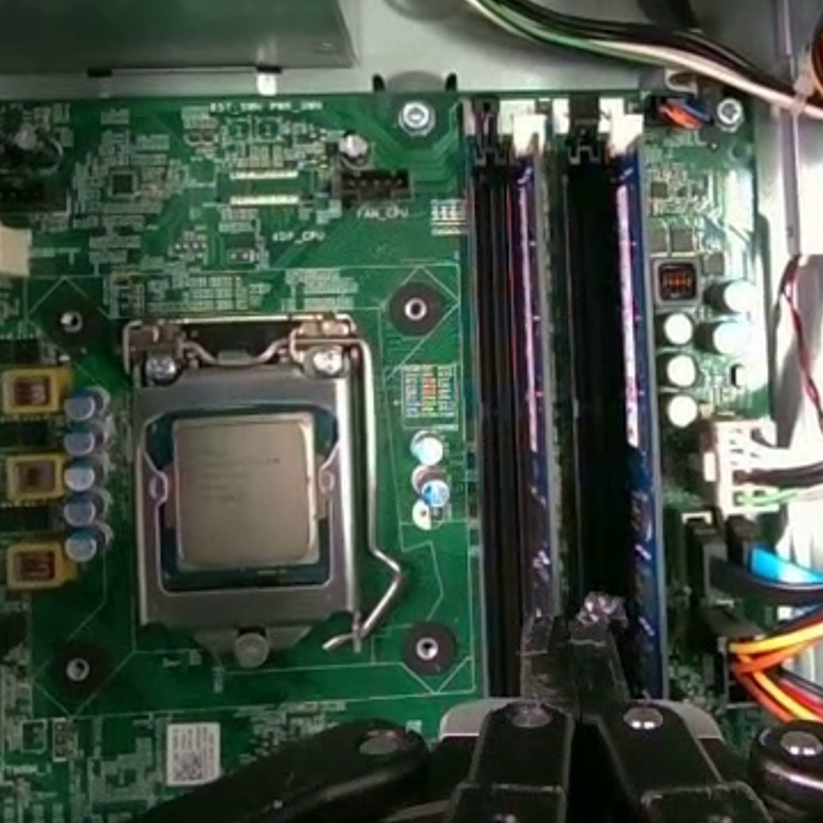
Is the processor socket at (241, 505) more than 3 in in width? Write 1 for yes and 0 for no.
0

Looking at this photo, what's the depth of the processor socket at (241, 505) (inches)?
approx. 7.6 in

